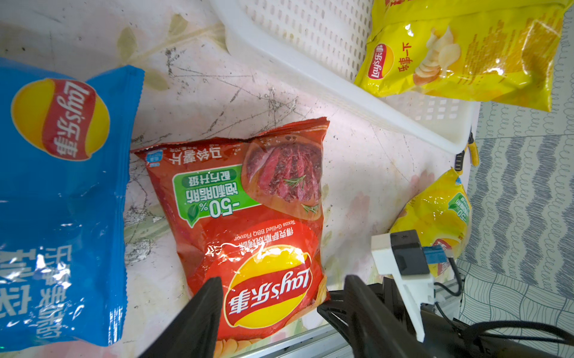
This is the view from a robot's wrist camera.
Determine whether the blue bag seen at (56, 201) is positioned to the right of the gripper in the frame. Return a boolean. False
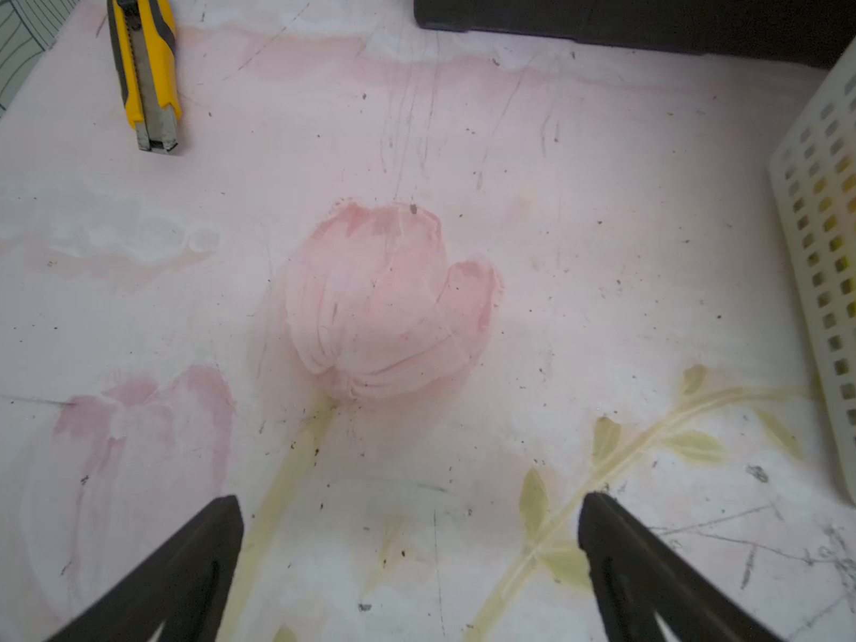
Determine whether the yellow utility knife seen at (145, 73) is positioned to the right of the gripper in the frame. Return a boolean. False
